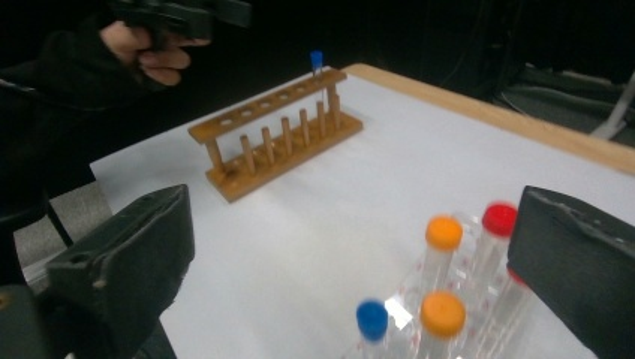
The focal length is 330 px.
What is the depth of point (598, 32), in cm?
172.8
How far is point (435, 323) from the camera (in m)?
0.155
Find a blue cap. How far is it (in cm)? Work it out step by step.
Pixel: (372, 310)
Opposite edges: (358, 320), (387, 320)
Size in the image = 387 - 358 = 29 px
Real size ~ 1.4 cm
Distance = focal length * real size / size in the image = 330 * 1.4 / 29 = 15.9 cm
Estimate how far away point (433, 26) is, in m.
1.536
